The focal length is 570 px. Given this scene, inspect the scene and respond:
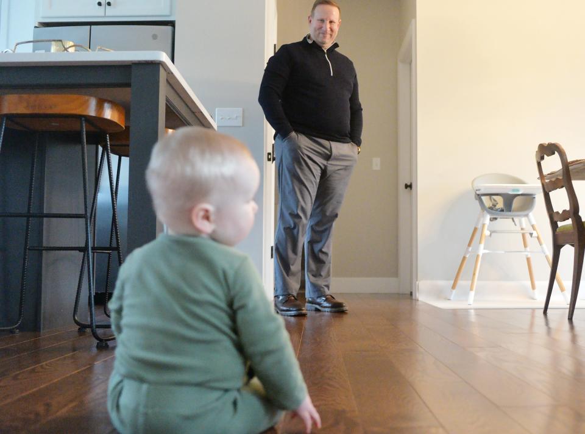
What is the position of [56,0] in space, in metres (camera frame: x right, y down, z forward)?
(-1.49, -1.36, 3.62)

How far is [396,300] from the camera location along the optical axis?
153 inches

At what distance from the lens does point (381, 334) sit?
2.04m

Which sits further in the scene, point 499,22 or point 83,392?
point 499,22

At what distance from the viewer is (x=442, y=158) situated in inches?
169

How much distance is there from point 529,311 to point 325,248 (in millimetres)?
1204

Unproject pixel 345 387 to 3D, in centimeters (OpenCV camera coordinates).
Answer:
(11, 35, 117)

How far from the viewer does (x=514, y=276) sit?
420 cm

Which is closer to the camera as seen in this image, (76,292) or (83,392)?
(83,392)

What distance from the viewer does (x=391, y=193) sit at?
5105mm

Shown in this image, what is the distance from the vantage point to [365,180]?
513 cm

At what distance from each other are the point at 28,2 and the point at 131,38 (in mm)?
1304

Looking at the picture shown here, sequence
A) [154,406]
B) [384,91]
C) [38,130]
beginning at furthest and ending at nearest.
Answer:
[384,91], [38,130], [154,406]

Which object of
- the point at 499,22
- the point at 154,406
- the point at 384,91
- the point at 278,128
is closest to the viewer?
the point at 154,406

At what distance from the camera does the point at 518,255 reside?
421cm

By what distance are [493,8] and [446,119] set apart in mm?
914

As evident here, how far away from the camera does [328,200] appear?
2.89m

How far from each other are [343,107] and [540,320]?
1.37 m

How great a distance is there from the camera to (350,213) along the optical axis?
5.12 m

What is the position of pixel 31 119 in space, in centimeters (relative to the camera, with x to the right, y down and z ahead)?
(-84, -31, 185)

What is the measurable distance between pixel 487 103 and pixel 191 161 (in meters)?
4.01

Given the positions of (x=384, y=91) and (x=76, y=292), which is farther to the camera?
(x=384, y=91)

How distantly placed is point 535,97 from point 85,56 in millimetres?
3727
